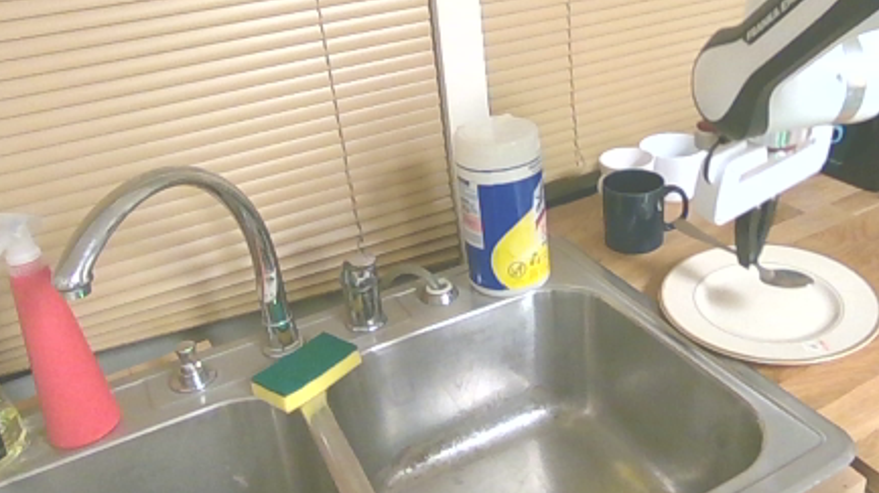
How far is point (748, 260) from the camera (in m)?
0.937
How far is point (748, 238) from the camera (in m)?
0.918
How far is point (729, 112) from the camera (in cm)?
69.0
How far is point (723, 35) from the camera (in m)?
0.701
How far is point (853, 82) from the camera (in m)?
0.695
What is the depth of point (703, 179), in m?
0.830
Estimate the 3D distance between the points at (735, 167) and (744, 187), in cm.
3.6
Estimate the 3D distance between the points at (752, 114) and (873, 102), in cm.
11.9
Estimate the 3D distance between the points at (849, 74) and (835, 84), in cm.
1.5
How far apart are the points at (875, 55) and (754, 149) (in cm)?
16.7
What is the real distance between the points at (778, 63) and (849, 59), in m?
0.107
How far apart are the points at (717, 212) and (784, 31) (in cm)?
25.9
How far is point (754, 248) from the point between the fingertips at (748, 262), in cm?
3.4
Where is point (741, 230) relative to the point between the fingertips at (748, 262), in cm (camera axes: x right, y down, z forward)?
-1.5, -4.0, -3.0
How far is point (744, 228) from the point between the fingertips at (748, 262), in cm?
5.7
